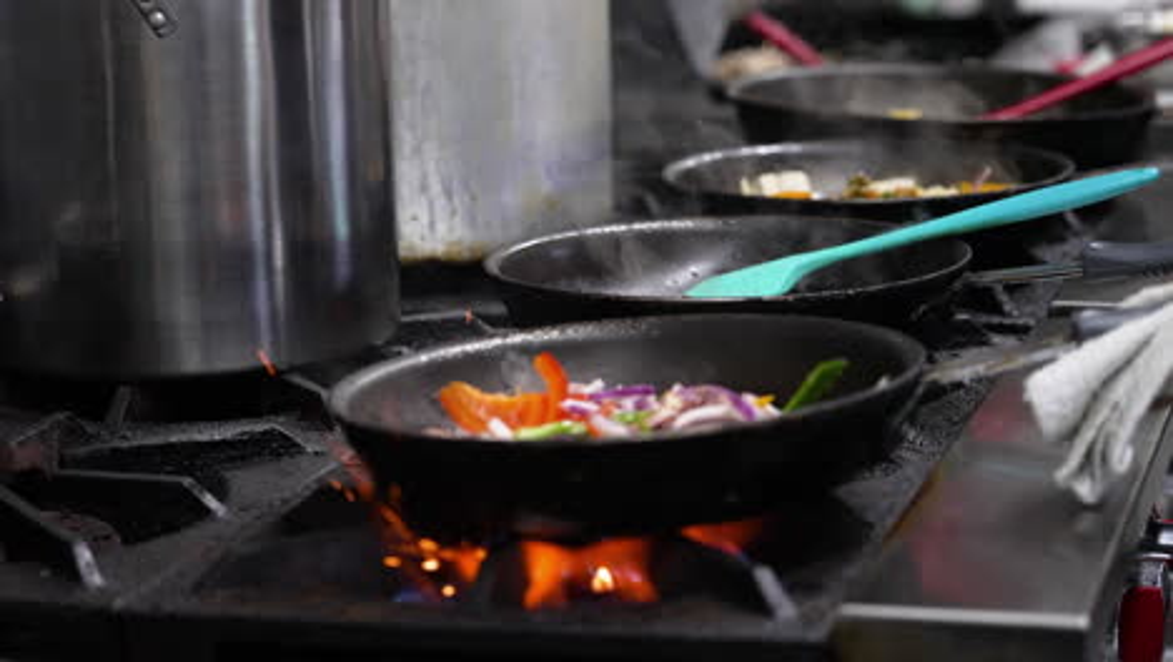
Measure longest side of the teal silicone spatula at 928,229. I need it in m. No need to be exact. close to 0.28 m
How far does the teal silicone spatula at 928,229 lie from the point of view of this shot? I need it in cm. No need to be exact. Its depth is about 141 cm.
